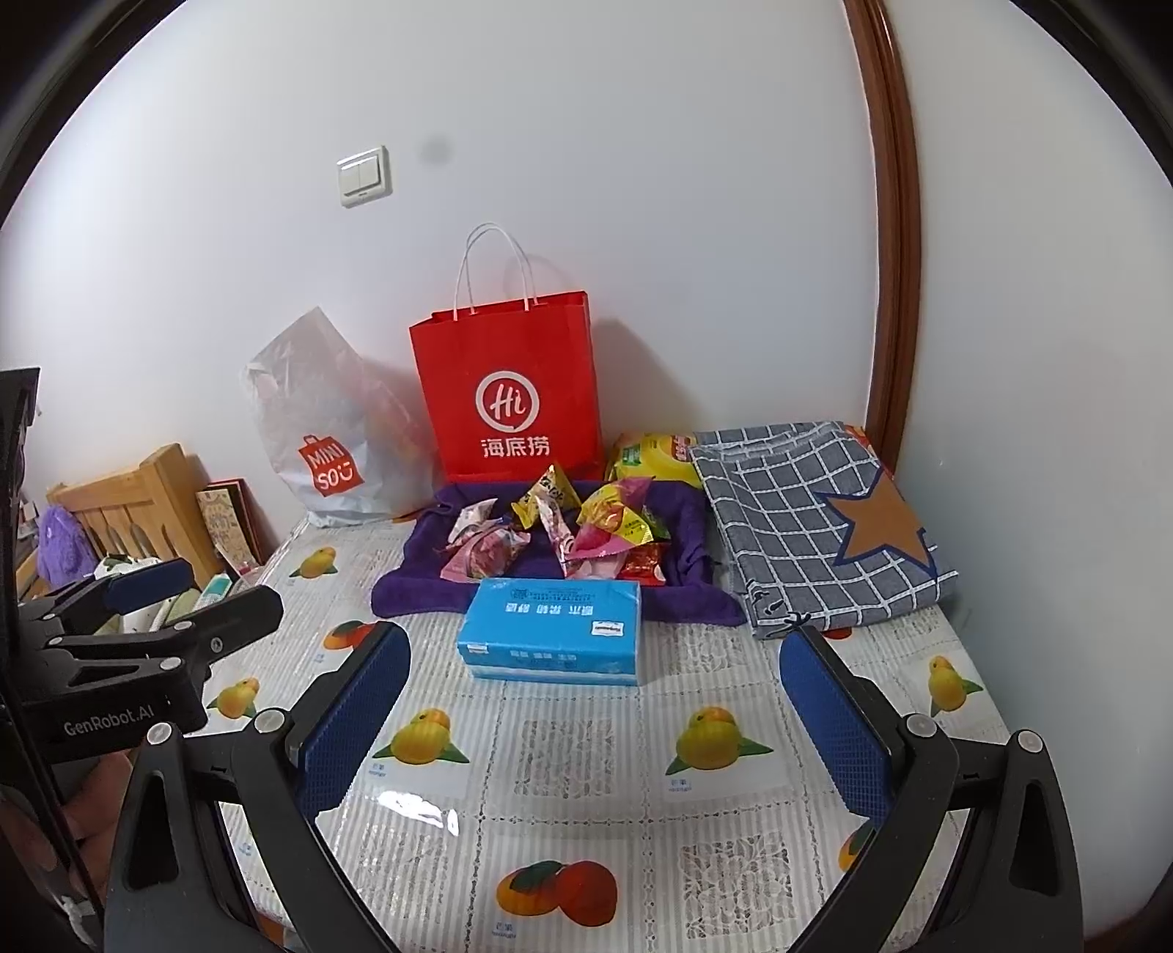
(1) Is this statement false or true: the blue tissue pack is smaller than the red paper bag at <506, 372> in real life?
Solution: true
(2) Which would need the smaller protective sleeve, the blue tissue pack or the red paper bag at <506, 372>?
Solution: the blue tissue pack
